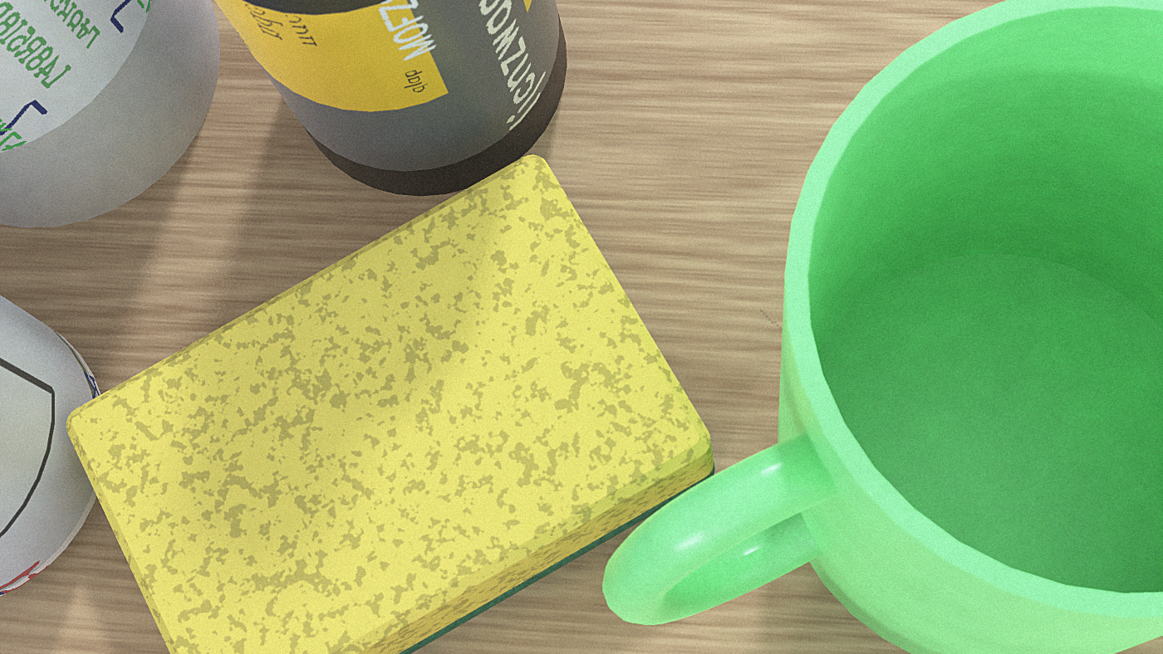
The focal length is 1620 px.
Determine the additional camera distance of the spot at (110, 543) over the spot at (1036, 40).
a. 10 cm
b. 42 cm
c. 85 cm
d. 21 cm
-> a
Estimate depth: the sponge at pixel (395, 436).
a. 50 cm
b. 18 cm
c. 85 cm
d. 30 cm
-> d
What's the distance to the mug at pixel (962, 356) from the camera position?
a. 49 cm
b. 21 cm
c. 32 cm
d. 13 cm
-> c
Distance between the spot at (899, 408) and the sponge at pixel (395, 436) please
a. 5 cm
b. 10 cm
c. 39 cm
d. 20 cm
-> b
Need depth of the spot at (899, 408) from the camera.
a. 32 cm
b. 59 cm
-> a
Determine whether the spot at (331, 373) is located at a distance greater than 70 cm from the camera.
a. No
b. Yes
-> a
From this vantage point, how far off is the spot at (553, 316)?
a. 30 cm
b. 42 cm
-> a
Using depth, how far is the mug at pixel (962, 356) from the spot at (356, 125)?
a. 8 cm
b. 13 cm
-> b
